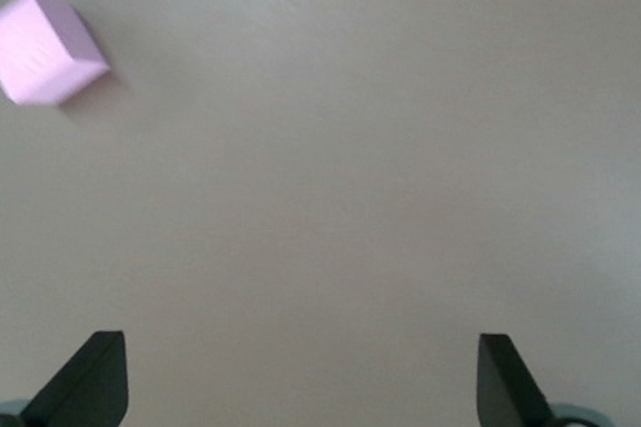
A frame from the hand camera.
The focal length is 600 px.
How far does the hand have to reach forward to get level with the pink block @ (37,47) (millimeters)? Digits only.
306
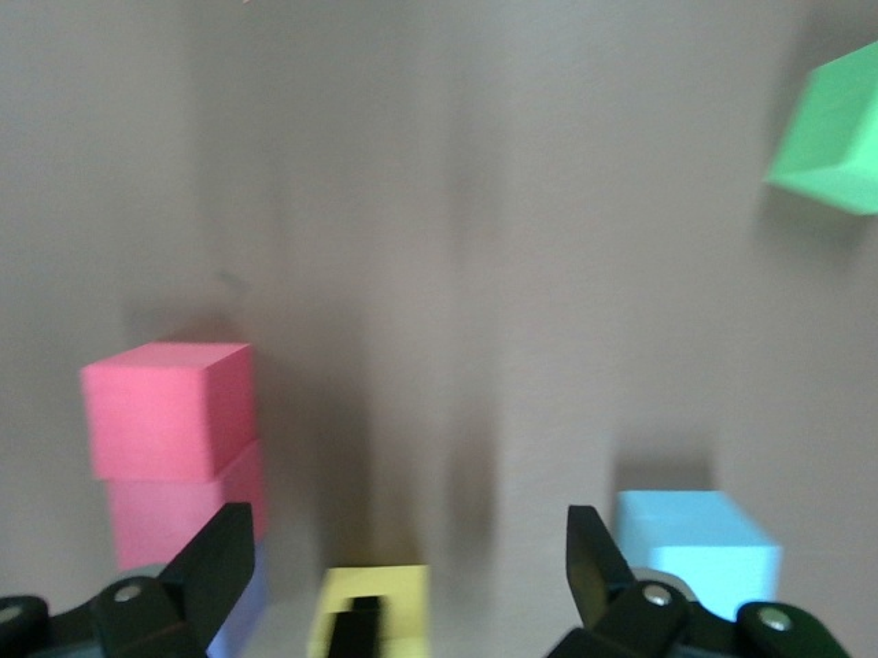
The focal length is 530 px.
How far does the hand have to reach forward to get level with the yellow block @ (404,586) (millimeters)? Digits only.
144
